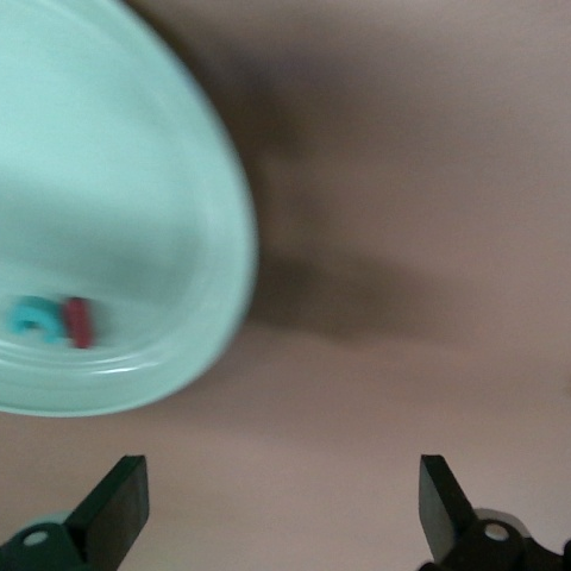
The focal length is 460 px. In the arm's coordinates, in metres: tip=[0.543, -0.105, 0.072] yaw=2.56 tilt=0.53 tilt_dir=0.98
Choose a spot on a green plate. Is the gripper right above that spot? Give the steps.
Green plate: at (87, 177)
Where the gripper would land: (292, 326)
Error right in the image ≈ -0.076 m
Error up in the image ≈ 0.079 m
Image right, in the arm's axes = (cos(yaw), sin(yaw)) = (cos(2.56), sin(2.56)) = (-0.836, 0.549)
Image up, in the arm's axes = (-sin(yaw), cos(yaw)) = (-0.549, -0.836)
Move = error right × image right + error up × image up = -0.076 × (-0.836, 0.549) + 0.079 × (-0.549, -0.836) = (0.020, -0.108) m
Target = tip + move = (0.543, -0.105) + (0.020, -0.108) = (0.563, -0.213) m
Distance to move = √(0.020² + (-0.108)²) = 0.110 m
Lined up (within 0.02 m)? 0.110 ≥ 0.02, so no
